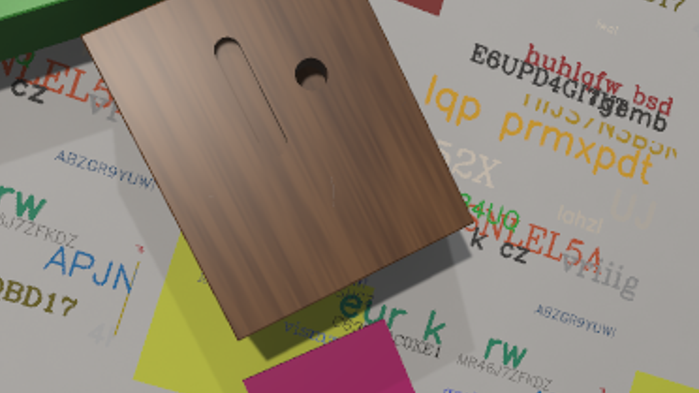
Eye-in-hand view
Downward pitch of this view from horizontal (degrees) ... 83
